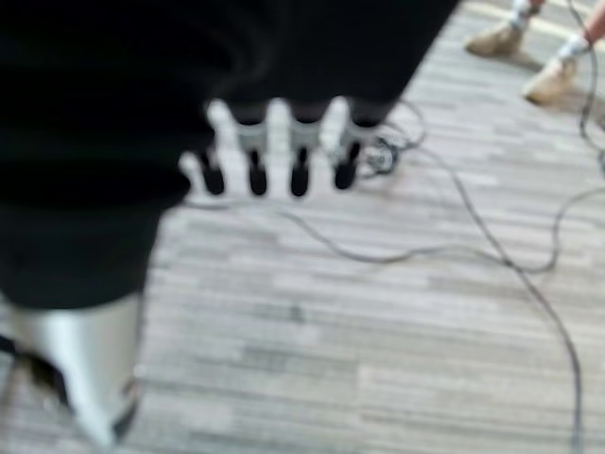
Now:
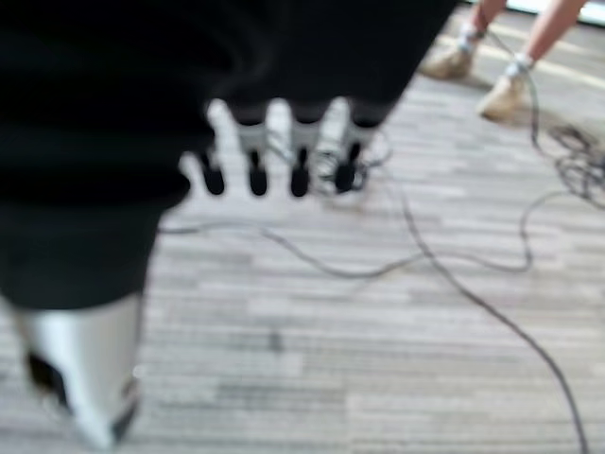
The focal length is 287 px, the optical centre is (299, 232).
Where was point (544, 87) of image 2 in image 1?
[600, 70]
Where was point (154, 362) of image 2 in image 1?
[190, 322]
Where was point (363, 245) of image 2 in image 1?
[386, 229]
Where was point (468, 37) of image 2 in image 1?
[520, 12]
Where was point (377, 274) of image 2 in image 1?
[397, 259]
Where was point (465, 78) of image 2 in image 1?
[513, 55]
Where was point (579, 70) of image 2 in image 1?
out of view
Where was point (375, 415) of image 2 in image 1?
[384, 387]
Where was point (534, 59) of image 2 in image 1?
[590, 41]
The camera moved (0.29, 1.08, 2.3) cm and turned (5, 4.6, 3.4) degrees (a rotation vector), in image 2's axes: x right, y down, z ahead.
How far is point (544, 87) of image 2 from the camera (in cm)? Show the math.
Same point in image 1: (600, 70)
Lens distortion: too large to triangulate
Estimated depth ≈ 99.4 cm
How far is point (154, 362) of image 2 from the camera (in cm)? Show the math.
Same point in image 1: (190, 322)
Lens distortion: small
With the camera's turn undone = (190, 322) rotated by (-5, -4.6, -3.4) degrees = (165, 362)
Shift in x = 165 − 154 = 11 px
Pixels from centre = 165 − 299 = -134 px
Depth = (focal length × move right − pixels from centre × move ahead) ÷ shift = (287 × 0.29 − (-134) × 2.3) ÷ 11 = (83.23 − (-308.2)) ÷ 11 = 391.43 ÷ 11 = 35.6 cm
